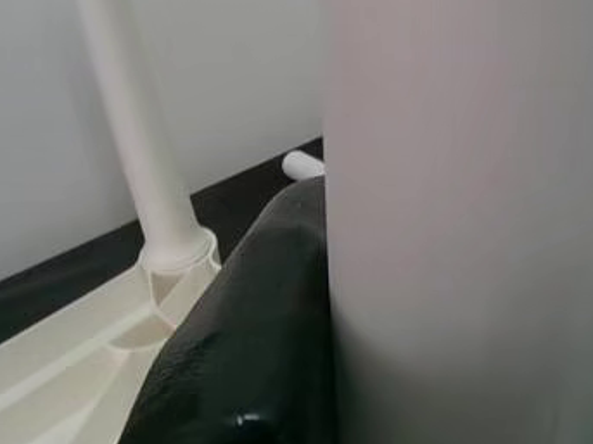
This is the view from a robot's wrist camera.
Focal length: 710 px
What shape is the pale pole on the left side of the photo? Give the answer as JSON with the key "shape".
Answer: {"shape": "cylindrical"}
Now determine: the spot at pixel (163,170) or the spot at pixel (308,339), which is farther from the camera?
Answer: spot at pixel (163,170)
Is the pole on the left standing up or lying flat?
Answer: It is standing up, with a slight tilt in the view.
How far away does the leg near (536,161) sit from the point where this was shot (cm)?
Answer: 5.0
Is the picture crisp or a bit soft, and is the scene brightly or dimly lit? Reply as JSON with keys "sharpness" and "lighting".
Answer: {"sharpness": "a bit soft", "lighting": "dim"}
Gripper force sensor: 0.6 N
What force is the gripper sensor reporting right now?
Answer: The gripper force sensor is reporting 0.6 N.
